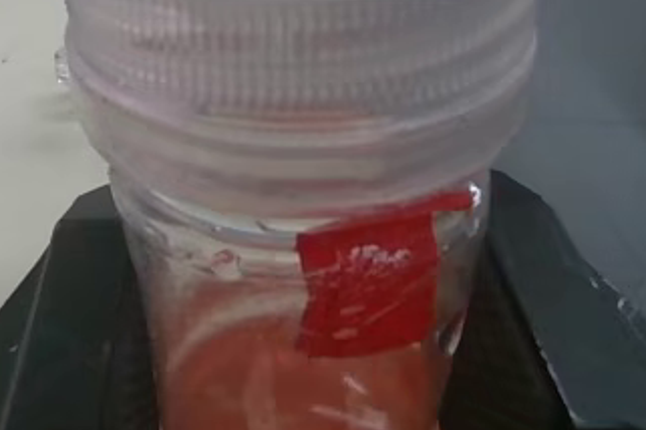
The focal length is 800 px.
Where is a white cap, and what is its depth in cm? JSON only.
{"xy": [347, 25], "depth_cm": 5.2}
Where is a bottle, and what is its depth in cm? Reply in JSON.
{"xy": [284, 230], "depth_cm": 5.8}
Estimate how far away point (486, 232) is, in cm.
6.7
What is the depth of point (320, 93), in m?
0.053
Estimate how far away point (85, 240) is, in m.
0.070
